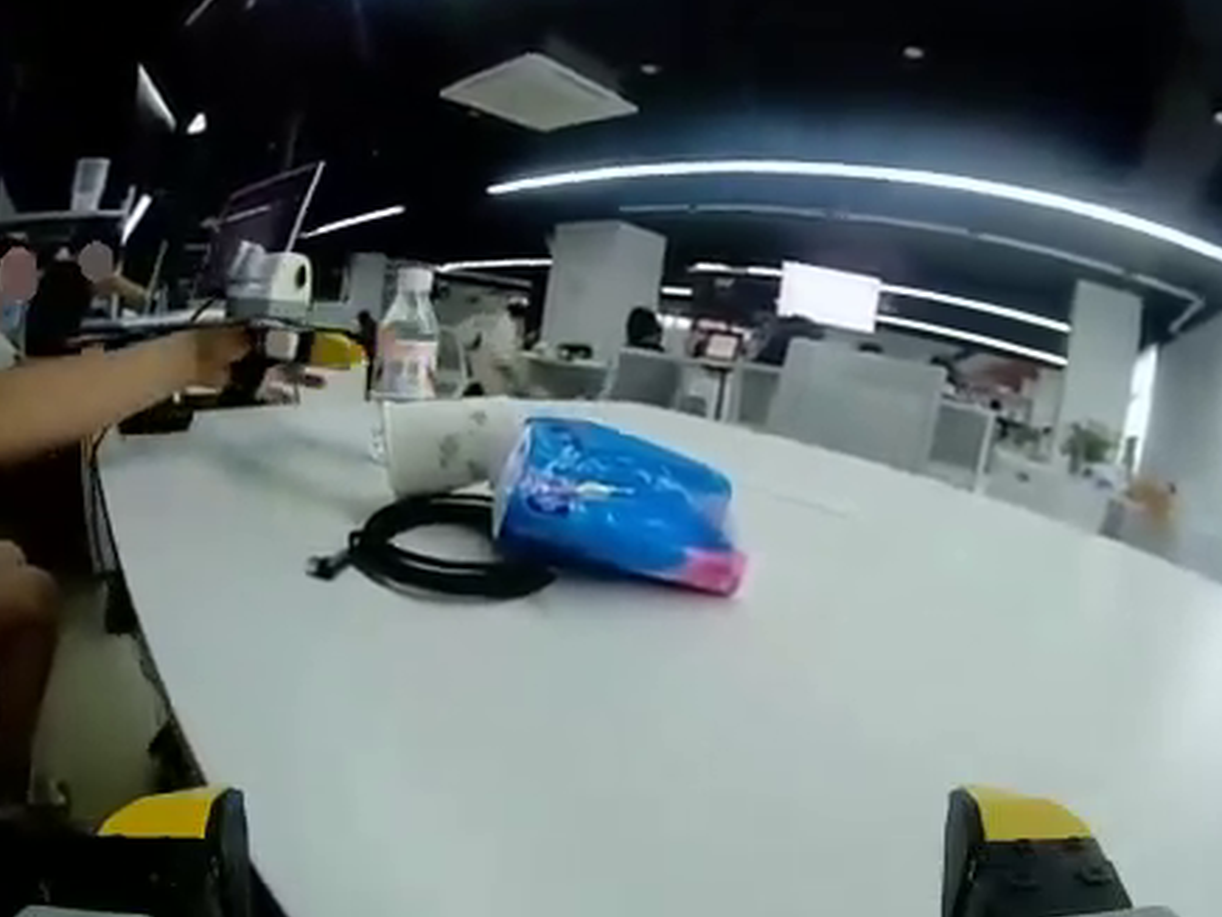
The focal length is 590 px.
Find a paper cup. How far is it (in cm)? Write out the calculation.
Pixel: (452, 441)
Edge pixels: (452, 402), (456, 489)
Size in pixels = √((456 − 452)² + (489 − 402)²) = 87 px
Physical size ≈ 5.7 cm
Distance = focal length × physical size / size in pixels = 590 × 5.7 / 87 = 38.7 cm
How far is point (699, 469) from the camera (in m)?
0.349
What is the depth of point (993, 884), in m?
0.064
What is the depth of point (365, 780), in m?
0.158
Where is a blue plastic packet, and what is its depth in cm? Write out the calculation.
Pixel: (589, 494)
Edge pixels: (501, 478), (726, 522)
Size in pixels = √((726 − 501)² + (522 − 478)²) = 229 px
Physical size ≈ 12.7 cm
Distance = focal length × physical size / size in pixels = 590 × 12.7 / 229 = 32.7 cm
